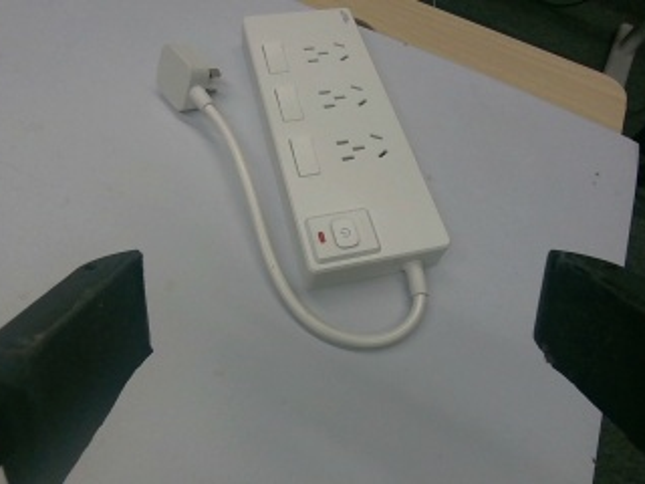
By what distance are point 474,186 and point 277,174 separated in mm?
137

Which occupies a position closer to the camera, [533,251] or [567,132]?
[533,251]

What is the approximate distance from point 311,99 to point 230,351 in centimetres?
17.1

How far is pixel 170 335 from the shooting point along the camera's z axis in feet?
0.771

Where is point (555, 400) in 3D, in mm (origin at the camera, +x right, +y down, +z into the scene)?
(128, 87, 247)

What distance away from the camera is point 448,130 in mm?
329

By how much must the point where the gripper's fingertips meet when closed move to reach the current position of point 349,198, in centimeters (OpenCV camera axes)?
(1.3, -3.2, 14.8)

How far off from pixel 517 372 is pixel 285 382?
0.429ft

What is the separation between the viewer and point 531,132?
338mm

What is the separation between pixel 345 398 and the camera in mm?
233

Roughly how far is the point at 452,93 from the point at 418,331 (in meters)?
0.195

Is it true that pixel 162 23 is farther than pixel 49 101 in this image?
Yes

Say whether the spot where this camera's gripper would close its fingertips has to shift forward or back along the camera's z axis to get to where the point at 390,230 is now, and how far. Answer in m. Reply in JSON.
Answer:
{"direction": "forward", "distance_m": 0.141}

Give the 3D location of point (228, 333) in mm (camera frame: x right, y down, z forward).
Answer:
(-52, 51, 240)

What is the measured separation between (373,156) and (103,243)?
173 millimetres

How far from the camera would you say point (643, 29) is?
1.269m

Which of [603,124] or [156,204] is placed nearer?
[156,204]

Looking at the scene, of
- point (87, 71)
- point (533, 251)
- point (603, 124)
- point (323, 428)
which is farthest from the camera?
point (603, 124)

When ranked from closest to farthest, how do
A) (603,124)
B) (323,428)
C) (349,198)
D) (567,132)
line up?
(323,428) < (349,198) < (567,132) < (603,124)

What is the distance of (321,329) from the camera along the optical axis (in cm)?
24.2

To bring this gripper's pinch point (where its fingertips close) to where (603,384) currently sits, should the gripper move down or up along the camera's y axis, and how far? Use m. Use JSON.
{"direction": "down", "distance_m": 0.019}

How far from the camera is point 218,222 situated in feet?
0.888

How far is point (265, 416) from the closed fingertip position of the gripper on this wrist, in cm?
14.2

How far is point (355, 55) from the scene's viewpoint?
319mm

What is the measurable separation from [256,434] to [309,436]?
0.027 m

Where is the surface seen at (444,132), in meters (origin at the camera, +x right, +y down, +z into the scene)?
(0.089, -0.081, 0.327)

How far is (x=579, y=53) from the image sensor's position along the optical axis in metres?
1.355
